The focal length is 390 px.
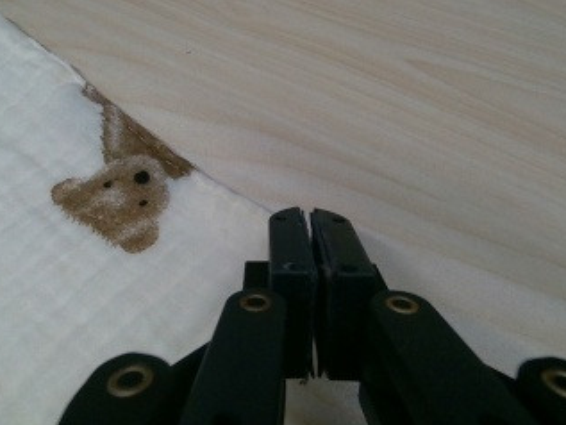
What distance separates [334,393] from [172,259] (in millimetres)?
60

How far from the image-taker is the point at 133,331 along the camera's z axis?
109 mm

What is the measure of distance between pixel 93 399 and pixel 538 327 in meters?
0.113

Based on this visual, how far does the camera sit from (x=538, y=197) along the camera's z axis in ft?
0.424

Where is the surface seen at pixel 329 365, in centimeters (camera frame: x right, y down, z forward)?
(0.9, 3.0, 7.6)

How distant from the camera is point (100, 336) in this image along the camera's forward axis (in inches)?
4.26

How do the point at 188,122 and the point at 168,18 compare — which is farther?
the point at 168,18

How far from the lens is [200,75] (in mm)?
155

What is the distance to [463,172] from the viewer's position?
13.4 cm

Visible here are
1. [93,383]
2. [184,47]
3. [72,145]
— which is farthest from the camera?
[184,47]

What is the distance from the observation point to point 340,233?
0.290 ft

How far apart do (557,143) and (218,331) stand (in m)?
0.138

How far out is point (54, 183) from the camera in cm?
13.1

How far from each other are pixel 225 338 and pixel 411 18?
16.5 centimetres

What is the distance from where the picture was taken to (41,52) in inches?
6.37

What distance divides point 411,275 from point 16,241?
4.90 inches

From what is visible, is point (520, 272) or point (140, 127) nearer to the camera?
point (520, 272)

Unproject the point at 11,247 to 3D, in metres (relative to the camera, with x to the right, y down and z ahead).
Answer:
(-0.087, 0.011, 0.120)

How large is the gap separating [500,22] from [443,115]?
6.2 cm

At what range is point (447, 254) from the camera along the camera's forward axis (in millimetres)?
120

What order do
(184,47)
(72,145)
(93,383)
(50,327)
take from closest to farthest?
(93,383), (50,327), (72,145), (184,47)

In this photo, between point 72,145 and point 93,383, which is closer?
point 93,383

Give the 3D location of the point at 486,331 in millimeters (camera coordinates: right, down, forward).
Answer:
(56, 33, 109)
